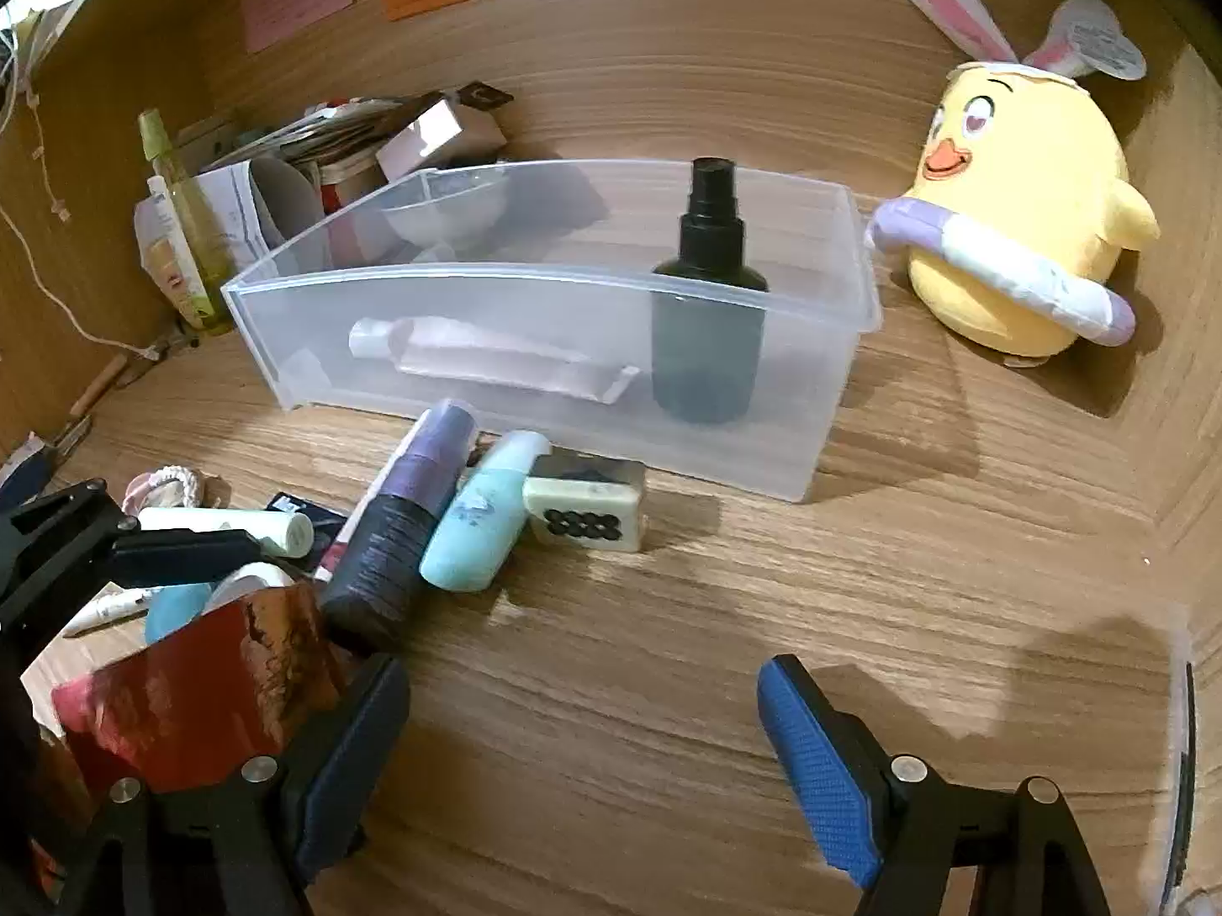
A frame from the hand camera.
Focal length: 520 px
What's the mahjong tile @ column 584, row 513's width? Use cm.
3.4 cm
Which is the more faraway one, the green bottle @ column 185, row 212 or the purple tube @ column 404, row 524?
The green bottle
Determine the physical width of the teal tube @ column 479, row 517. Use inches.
0.9 in
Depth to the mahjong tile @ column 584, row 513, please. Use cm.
15.1 cm
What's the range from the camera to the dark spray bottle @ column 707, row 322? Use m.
0.124 m
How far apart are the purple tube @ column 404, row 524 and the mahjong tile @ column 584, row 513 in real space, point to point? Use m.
0.052 m
